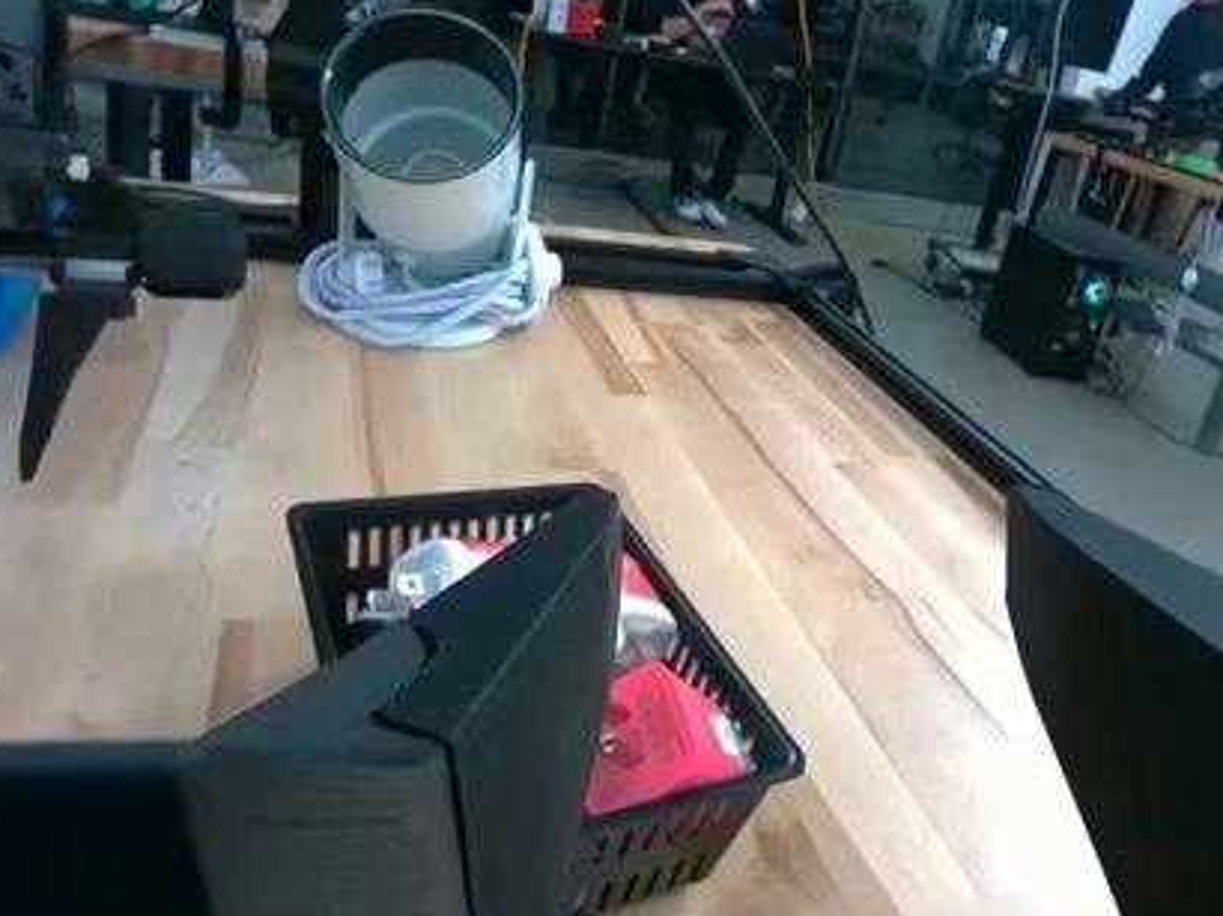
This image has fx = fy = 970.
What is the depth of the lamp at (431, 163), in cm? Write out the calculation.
Physical span: about 20.0 cm
Opposite edges: (431, 10), (431, 344)
Span in the image = 344 - 10 = 334 px
Distance from the camera = focal length * physical span / span in the image = 970 * 20.0 / 334 = 58.1 cm
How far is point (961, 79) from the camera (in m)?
4.254
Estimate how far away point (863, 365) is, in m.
0.729
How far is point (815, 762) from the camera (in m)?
0.339
